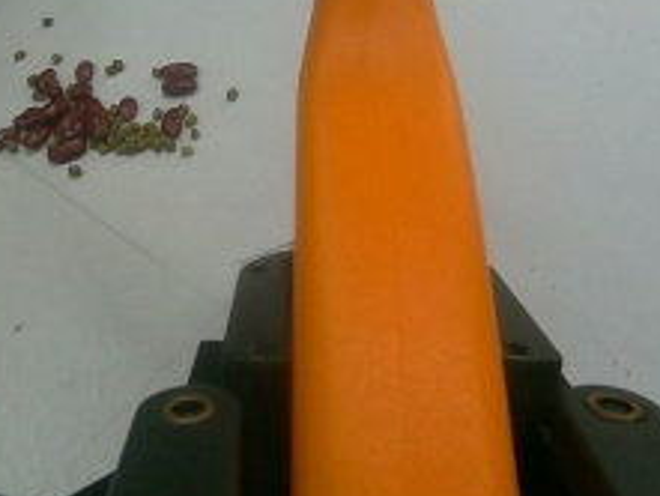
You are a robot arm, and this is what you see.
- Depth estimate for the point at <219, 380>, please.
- Estimated at 83 millimetres.
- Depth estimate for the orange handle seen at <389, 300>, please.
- Estimated at 78 millimetres.
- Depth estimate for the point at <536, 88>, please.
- Estimated at 275 millimetres.
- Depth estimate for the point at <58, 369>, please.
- Estimated at 202 millimetres.
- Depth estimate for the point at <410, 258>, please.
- Estimated at 81 millimetres.
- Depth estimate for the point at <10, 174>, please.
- Estimated at 253 millimetres.
